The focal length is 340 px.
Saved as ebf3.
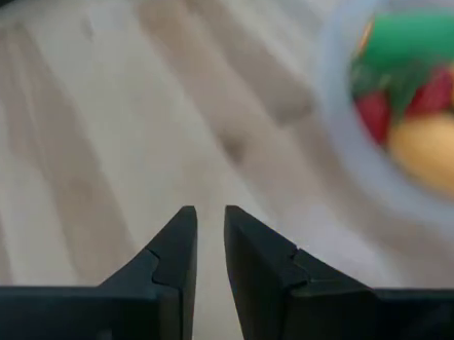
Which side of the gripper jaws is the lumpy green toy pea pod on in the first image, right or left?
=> right
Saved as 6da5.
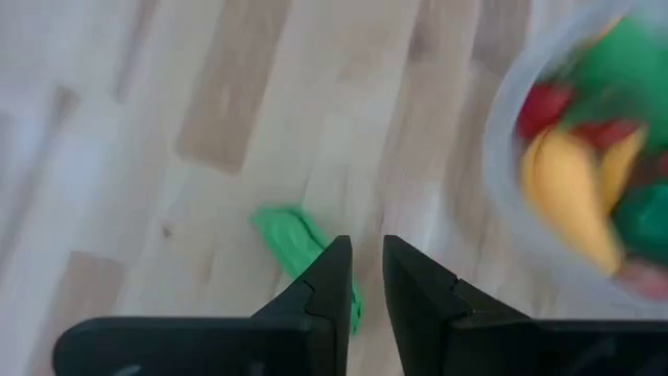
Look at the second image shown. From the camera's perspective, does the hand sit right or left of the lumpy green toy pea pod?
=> left
